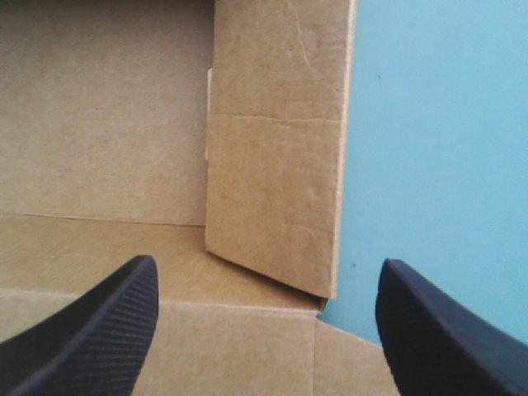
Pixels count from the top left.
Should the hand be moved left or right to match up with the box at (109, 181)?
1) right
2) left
2) left
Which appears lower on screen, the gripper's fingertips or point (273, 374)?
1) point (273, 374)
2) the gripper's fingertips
1) point (273, 374)
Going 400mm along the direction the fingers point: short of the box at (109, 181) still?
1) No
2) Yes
1) No
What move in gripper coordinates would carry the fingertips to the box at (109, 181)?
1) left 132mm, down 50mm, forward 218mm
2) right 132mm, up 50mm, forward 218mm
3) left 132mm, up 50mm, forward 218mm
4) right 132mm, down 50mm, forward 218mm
1) left 132mm, down 50mm, forward 218mm
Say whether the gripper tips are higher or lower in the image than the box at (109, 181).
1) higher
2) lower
2) lower
